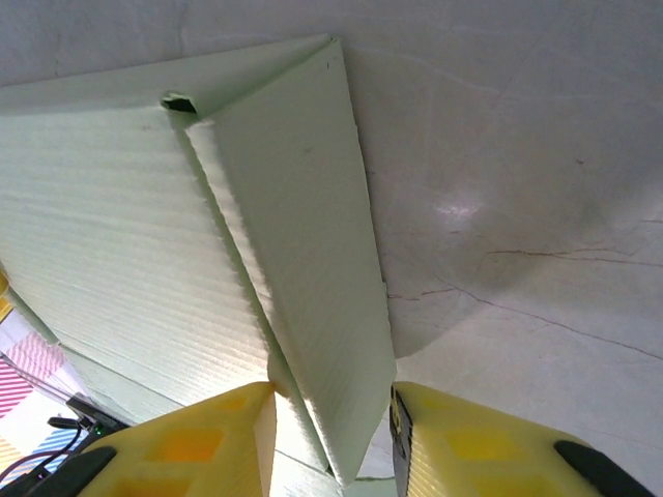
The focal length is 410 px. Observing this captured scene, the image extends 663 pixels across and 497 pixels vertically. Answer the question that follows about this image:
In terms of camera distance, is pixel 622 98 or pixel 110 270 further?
pixel 110 270

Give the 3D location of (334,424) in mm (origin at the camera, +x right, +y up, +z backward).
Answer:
(2, -44, -101)

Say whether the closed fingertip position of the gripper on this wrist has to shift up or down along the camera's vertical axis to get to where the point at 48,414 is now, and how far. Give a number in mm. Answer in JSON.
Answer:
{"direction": "down", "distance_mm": 261}

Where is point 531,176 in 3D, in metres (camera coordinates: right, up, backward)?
(0.039, 0.014, -0.077)

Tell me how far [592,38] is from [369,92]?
0.125 feet

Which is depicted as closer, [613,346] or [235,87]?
[235,87]

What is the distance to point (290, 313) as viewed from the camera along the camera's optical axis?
0.078 meters

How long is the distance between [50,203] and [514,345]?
0.401 feet

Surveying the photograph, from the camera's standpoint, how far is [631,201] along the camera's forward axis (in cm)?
7.1

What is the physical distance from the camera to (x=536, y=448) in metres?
0.062

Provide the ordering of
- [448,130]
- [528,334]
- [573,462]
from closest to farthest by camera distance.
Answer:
[573,462] → [448,130] → [528,334]

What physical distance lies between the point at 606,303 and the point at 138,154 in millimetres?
96

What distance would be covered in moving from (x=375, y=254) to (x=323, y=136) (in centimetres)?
3.7

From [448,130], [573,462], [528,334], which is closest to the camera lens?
[573,462]

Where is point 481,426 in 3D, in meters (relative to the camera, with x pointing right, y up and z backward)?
(0.027, -0.031, -0.070)

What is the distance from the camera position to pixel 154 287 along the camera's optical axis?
0.318 ft

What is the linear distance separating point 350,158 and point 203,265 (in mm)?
37

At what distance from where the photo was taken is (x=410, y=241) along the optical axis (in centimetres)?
10.1

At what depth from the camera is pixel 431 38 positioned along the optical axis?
71 millimetres

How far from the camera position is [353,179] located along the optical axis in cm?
8.7

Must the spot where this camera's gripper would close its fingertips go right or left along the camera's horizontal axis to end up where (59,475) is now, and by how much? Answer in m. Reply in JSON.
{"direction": "left", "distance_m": 0.040}

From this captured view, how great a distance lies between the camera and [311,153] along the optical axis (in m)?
0.074

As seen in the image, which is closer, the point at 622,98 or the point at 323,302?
the point at 622,98

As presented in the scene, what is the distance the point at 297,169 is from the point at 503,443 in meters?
0.058

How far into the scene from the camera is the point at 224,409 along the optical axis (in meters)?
0.076

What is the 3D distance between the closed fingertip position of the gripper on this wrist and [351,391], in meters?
0.014

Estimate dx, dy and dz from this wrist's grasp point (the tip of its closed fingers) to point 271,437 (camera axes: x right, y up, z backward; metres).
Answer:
(-0.013, -0.005, 0.007)
